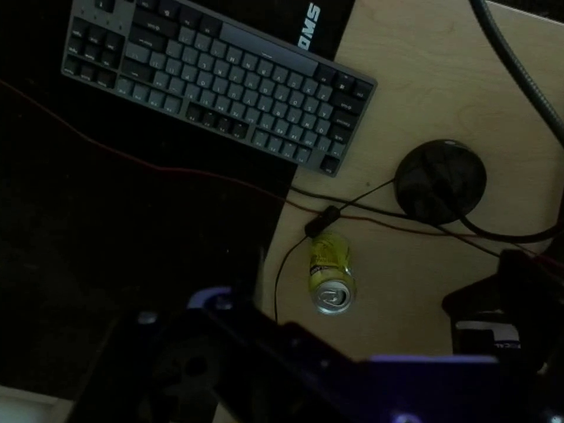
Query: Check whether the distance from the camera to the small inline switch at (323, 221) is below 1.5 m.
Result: yes
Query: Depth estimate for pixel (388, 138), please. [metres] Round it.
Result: Looks like 0.57 m.
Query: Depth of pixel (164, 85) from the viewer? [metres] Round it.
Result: 0.52 m.
